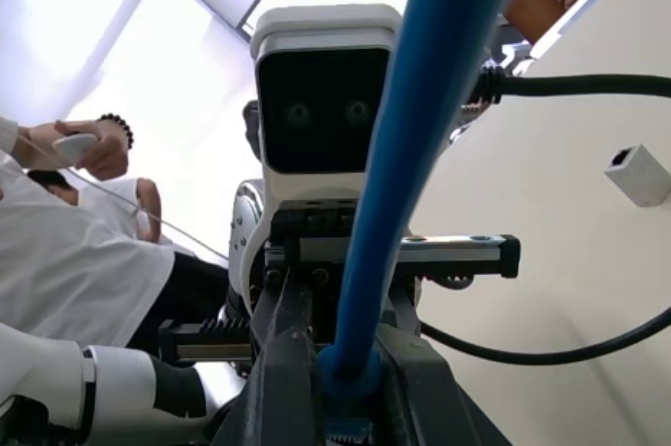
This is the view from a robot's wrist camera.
How long is the white coupler @ (642, 173) in reality?

4.0cm

Which one is more distant from the lens: the blue boot @ (346, 380) or the white coupler @ (642, 173)?

The white coupler

